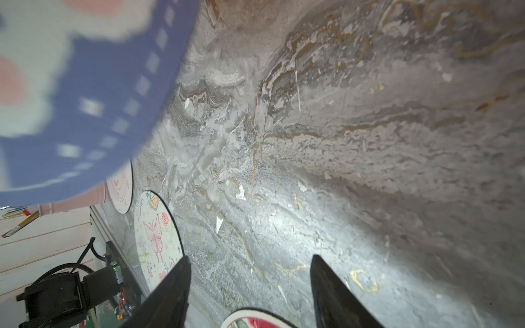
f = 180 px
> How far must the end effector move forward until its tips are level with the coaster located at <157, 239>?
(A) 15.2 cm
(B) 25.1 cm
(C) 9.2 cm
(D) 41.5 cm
A
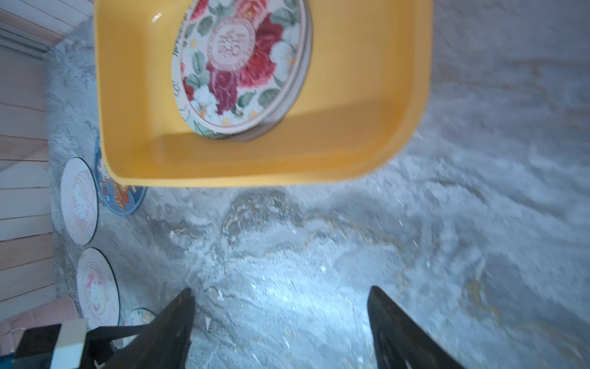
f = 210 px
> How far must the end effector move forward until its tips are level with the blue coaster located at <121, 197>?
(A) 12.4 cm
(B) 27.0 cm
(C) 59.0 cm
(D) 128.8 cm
B
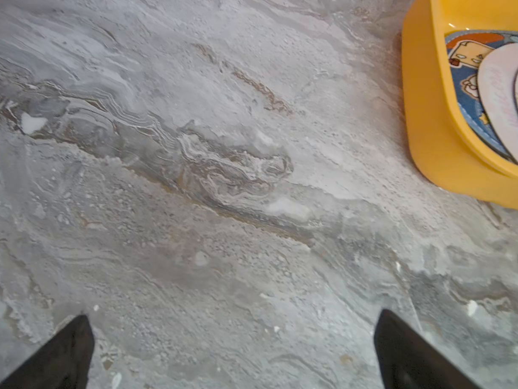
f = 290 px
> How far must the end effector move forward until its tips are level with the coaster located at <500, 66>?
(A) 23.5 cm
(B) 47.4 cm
A
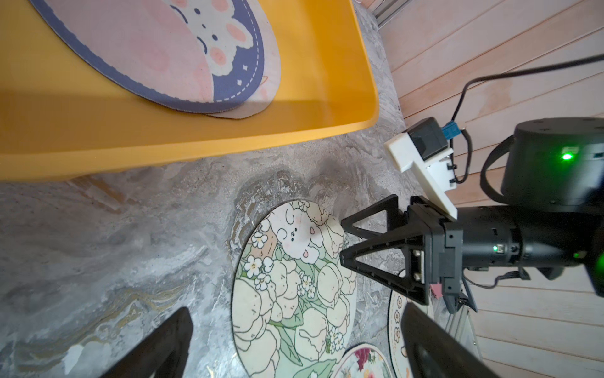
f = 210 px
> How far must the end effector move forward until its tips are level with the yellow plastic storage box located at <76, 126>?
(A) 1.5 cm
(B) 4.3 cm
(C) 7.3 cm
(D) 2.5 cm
C
